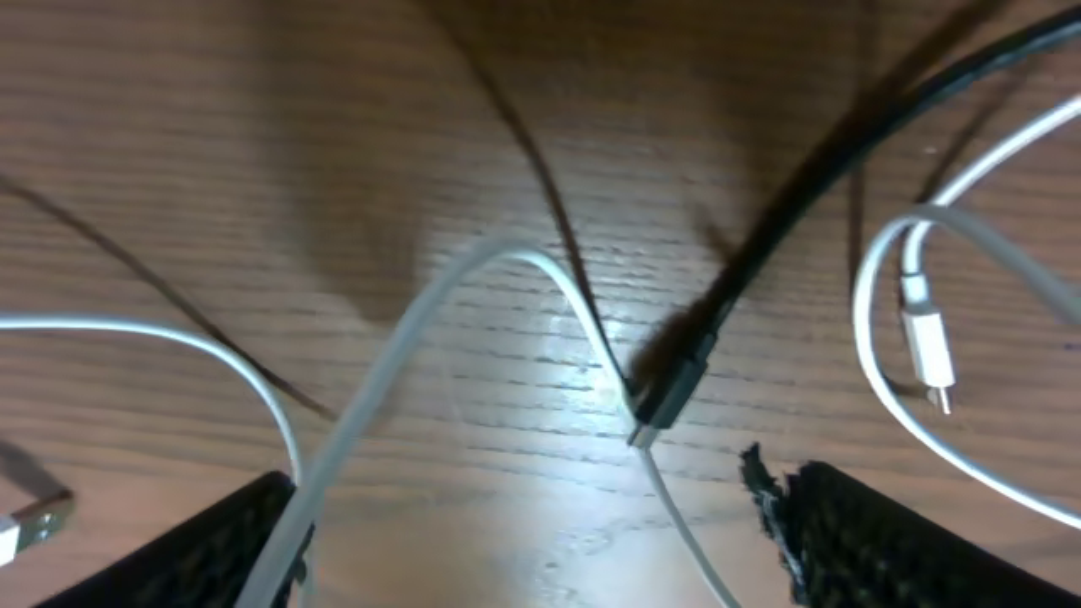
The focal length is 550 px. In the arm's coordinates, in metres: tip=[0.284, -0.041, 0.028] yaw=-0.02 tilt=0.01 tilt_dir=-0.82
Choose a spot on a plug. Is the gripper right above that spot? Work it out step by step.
Plug: at (666, 397)
Going straight down, the gripper lands at: (539, 369)
Offset right in the picture: about 0.029 m
Offset up in the picture: about -0.004 m
Picture right, in the arm's axes = (cos(yaw), sin(yaw)) = (cos(-0.02), sin(-0.02)) = (1.000, -0.020)
Picture up, in the arm's axes = (-sin(yaw), cos(yaw)) = (0.020, 1.000)
Move = offset right * picture right + offset up * picture up = 0.029 * (1.000, -0.020) + (-0.004) * (0.020, 1.000) = (0.029, -0.005) m
Goal = tip + move = (0.284, -0.041) + (0.029, -0.005) = (0.313, -0.046) m
Length of the move = sqrt(0.029^2 + (-0.005)^2) = 0.029 m
Lined up (within 0.02 m)? 0.029 >= 0.02, so no
